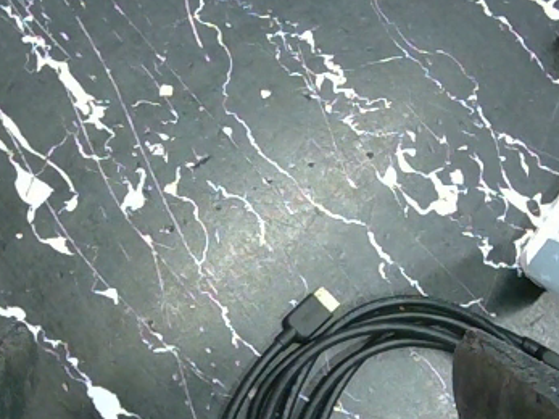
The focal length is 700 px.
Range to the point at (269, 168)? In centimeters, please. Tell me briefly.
Around 34.3 centimeters.
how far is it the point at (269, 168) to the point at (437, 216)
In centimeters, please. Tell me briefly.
8.6 centimeters
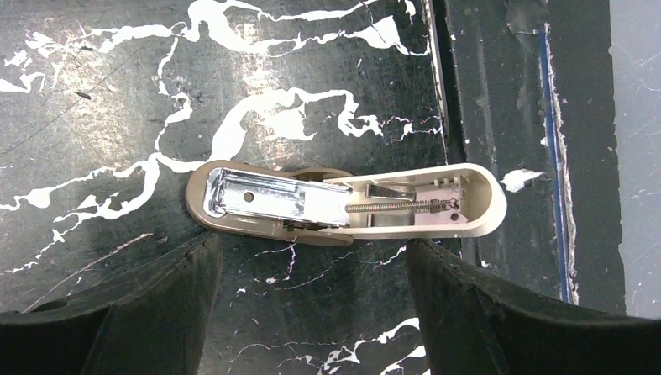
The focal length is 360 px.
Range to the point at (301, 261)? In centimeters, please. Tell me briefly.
Around 16.5 centimeters.
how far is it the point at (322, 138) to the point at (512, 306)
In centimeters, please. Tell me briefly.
10.9 centimeters
